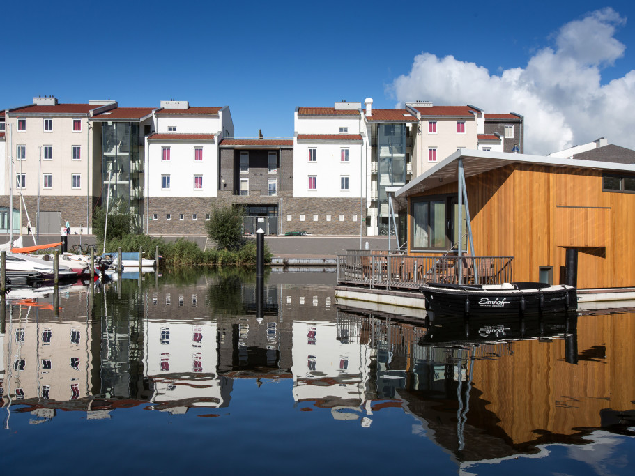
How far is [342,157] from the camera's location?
55.3 meters

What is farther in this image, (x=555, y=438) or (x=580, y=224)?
(x=580, y=224)

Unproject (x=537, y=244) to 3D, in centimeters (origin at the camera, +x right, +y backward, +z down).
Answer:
(642, -1666, 20)

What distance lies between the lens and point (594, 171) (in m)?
17.8

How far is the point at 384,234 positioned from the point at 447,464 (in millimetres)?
48778

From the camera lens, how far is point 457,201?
18.3 metres

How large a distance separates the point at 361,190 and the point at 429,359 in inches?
1693

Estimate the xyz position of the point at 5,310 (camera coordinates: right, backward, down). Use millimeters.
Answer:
(-9216, -16992, 2144)

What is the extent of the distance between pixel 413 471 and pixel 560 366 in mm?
5145

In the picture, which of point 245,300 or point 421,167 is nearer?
point 245,300

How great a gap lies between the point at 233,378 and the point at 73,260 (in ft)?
90.6

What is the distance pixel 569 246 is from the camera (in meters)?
17.4

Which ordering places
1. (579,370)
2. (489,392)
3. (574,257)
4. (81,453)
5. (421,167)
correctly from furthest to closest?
(421,167), (574,257), (579,370), (489,392), (81,453)

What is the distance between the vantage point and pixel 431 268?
53.2ft

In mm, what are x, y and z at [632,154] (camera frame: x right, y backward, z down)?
(32773, -59138, -8701)

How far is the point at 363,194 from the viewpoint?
54.5m

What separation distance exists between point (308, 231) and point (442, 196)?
118 feet

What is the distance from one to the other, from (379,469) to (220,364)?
476cm

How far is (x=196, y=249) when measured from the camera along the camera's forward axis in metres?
47.4

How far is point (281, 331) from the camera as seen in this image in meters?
13.1

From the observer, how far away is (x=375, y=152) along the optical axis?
2204 inches

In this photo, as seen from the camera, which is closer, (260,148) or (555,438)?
(555,438)

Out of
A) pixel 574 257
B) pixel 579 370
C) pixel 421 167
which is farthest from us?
pixel 421 167
